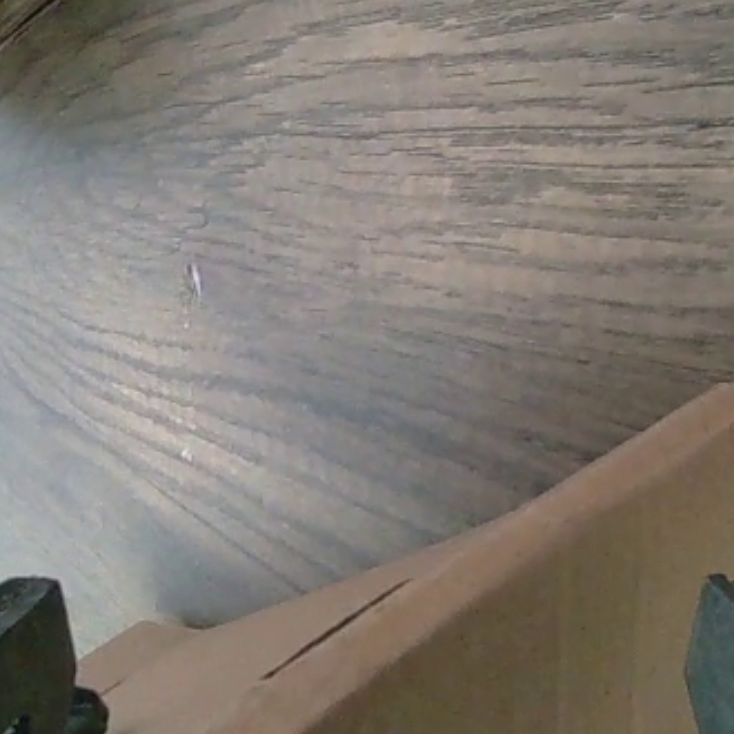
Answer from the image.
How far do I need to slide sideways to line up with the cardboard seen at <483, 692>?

1.2 cm right

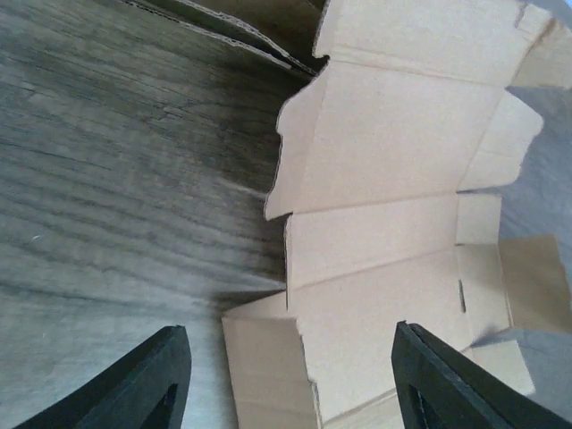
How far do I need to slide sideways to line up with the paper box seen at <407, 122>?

7.7 cm right

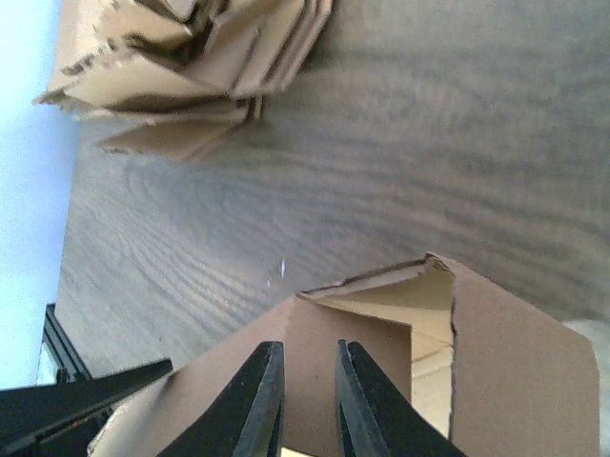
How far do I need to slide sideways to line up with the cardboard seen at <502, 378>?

5.0 cm right

